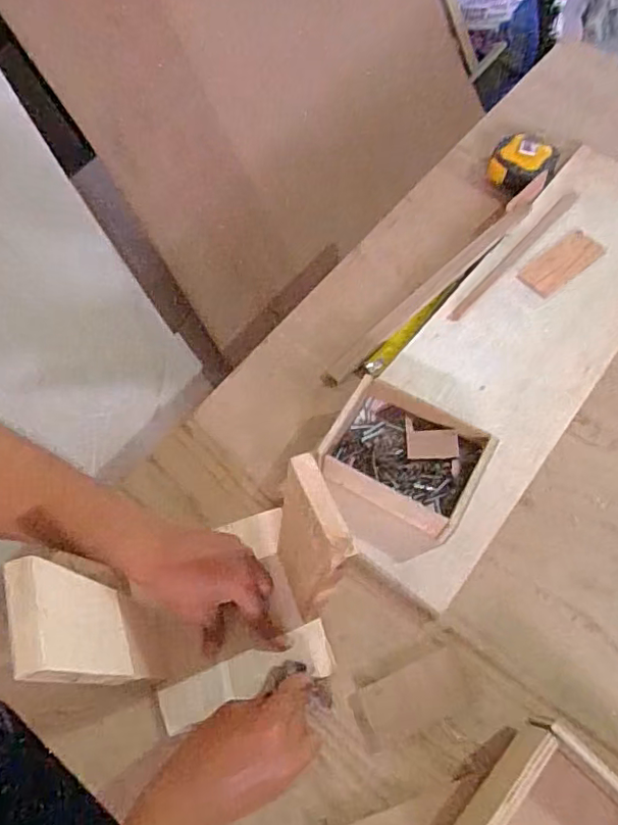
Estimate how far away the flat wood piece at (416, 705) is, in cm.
51.0
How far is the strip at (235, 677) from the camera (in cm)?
51.2
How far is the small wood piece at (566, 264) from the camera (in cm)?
72.9
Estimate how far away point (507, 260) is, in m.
0.728
